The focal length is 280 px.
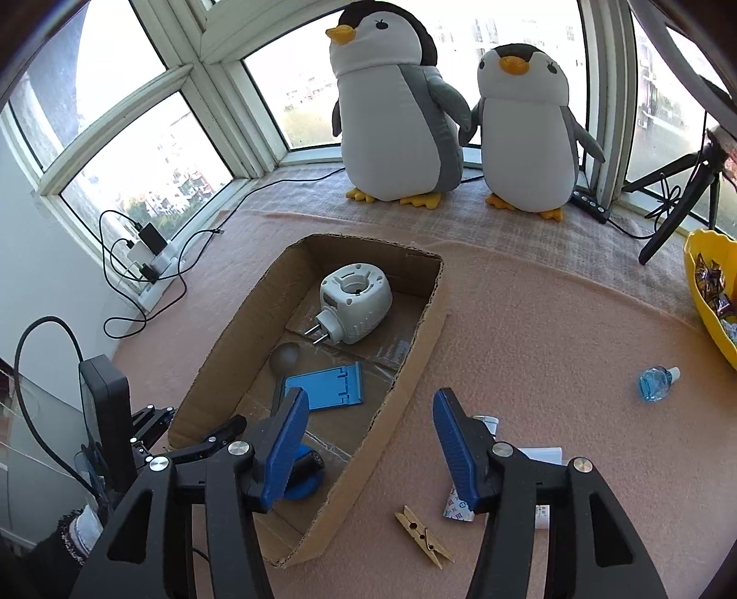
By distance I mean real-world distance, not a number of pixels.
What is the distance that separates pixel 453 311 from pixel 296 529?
241 mm

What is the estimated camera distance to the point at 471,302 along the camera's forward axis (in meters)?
0.26

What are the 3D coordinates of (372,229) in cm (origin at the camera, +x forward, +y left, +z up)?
(35.8, -0.4, 11.9)

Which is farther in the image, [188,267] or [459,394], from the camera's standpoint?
[188,267]

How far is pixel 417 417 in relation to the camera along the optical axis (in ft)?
0.71

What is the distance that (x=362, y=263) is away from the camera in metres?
0.25

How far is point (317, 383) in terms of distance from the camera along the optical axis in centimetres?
25.2

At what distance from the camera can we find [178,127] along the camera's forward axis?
0.43m

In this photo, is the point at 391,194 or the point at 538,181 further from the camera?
the point at 391,194

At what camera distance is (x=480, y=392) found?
21.2 centimetres

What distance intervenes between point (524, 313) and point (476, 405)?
9.8cm

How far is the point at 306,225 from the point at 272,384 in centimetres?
25.5

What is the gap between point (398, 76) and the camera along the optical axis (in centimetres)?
23.4

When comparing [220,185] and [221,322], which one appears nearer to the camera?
[221,322]

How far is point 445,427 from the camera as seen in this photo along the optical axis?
97 millimetres

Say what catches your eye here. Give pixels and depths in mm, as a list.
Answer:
- cardboard box [414, 341]: 182 mm

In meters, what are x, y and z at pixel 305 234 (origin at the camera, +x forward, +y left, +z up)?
(0.399, 0.095, 0.127)

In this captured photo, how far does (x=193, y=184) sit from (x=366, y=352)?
2.013 ft
